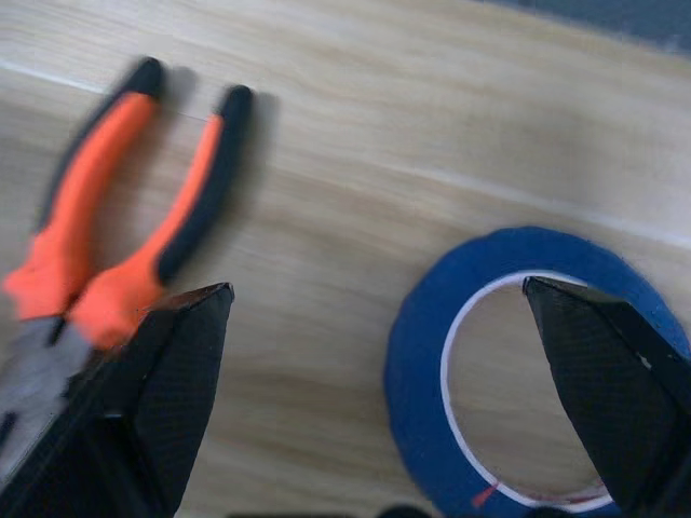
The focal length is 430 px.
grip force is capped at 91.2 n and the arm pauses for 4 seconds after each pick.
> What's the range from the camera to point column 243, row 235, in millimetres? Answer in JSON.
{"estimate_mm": 151}
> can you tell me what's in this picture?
a pair of orange and black pliers and a roll of blue tape lie on a light wood-grain surface, with two dark gripper fingers reaching in from the bottom.
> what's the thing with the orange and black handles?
a pair of pliers
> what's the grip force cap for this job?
91.2 n
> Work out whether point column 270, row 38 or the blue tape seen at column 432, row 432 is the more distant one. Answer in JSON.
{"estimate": "point column 270, row 38"}
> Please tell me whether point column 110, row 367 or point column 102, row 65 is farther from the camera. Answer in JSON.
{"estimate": "point column 102, row 65"}
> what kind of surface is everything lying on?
it's all on a light, wood-grain surface.
